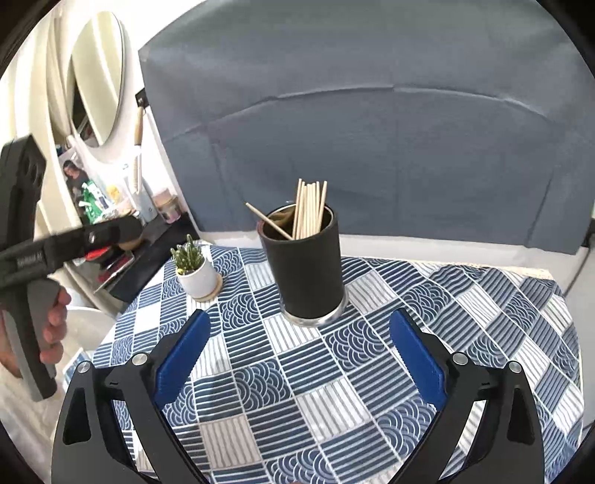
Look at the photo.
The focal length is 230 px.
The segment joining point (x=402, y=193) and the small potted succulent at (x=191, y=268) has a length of 43.7 centimeters.
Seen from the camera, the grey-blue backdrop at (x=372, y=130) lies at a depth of 34.9 centimeters.
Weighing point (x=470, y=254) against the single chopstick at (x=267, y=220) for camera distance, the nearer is the single chopstick at (x=267, y=220).
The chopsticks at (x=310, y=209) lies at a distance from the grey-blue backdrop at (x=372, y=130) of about 18.7 centimeters.
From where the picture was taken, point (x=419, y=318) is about 31.4 centimeters away.
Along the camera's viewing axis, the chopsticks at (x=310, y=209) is 33.1 centimeters out.
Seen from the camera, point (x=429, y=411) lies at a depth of 19.9 centimeters.
